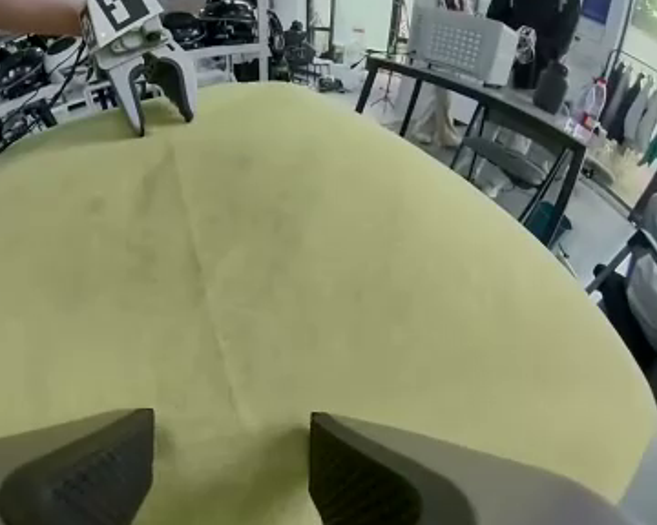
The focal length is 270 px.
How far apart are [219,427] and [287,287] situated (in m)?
0.080

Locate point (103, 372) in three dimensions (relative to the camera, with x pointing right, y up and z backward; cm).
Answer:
(-10.1, -5.2, -9.3)

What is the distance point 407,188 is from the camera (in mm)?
247

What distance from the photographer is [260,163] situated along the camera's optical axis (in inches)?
9.71

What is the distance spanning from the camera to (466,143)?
1408 millimetres

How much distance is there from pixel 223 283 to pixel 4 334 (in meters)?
0.141

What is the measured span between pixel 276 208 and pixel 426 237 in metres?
0.107

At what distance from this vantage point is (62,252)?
13.5 cm

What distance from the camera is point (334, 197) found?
8.64 inches

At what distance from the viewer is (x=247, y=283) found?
0.148 meters

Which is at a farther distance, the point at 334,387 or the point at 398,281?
the point at 398,281

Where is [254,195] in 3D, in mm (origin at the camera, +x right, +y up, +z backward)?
(-55, 53, -209)

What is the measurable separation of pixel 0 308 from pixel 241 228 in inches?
6.89

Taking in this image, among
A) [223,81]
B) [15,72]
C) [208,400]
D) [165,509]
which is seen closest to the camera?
[165,509]

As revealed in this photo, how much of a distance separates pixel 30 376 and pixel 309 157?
0.278 meters

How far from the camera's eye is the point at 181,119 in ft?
1.066

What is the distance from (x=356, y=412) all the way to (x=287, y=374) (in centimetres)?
4.0

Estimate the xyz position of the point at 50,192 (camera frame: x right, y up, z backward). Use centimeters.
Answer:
(-26.7, 7.9, -18.1)

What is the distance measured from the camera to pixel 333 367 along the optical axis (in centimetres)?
12.3

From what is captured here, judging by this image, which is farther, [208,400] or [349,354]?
[349,354]

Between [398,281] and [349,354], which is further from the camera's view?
[398,281]

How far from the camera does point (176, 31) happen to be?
1.131 meters

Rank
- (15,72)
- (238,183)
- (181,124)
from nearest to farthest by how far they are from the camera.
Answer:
(238,183) < (181,124) < (15,72)
